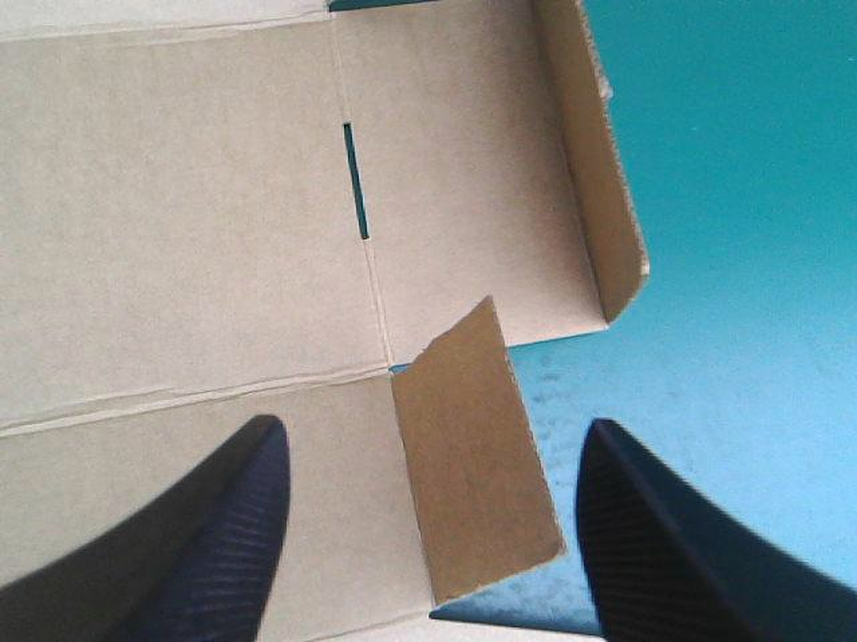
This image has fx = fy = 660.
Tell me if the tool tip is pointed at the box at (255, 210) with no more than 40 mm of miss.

No.

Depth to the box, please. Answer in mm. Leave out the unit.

300

